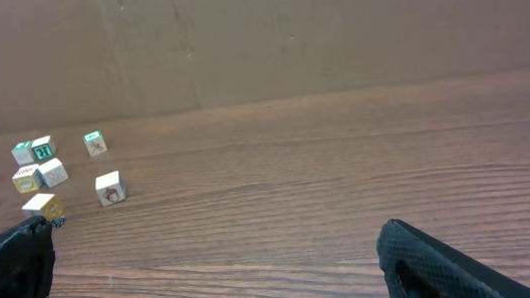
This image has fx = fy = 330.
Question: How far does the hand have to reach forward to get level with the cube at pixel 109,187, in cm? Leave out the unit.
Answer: 26.9

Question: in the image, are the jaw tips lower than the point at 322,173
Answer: yes

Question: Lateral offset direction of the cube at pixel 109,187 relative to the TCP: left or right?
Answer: left

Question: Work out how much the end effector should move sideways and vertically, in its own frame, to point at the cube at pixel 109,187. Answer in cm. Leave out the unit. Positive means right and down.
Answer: [-14.8, 18.5]

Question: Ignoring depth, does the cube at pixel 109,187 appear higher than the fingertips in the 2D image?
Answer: yes

